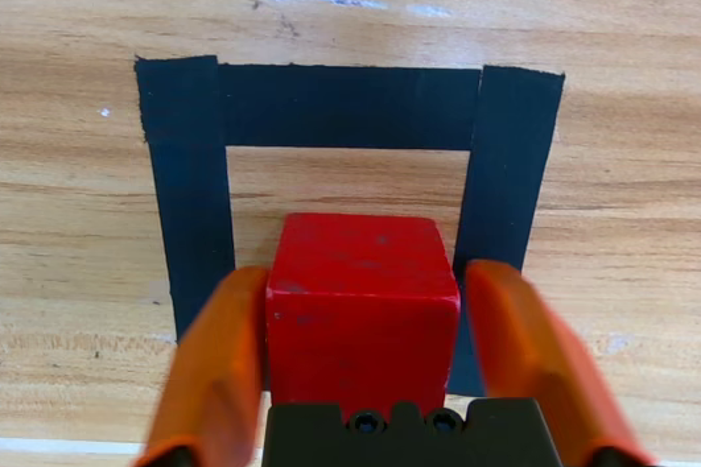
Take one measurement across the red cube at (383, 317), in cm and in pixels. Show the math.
True size ≈ 3.9 cm
Endpoints: (266, 314), (459, 320)
Apparent size = √((459 − 266)² + (320 − 314)²) = 193 px
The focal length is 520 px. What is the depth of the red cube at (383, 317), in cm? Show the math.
Depth = focal length × true size / apparent size = 520 × 3.9 / 193 = 10.5 cm
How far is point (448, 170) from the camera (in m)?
0.135
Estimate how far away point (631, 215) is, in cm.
14.0
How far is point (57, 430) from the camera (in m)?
0.182
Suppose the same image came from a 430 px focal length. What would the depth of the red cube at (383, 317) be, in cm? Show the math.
Depth = focal length × true size / apparent size = 430 × 3.9 / 193 = 8.7 cm
